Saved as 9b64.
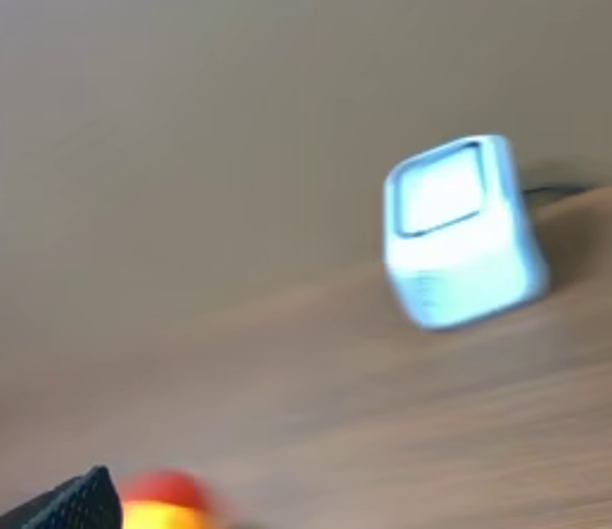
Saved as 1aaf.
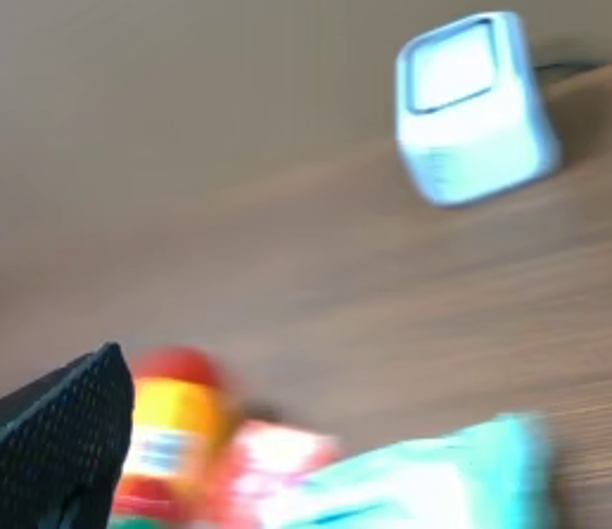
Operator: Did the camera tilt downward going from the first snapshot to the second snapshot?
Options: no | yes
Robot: yes
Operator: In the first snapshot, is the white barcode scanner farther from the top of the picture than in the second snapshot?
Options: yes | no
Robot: yes
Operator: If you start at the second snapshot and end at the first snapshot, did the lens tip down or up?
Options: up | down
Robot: up
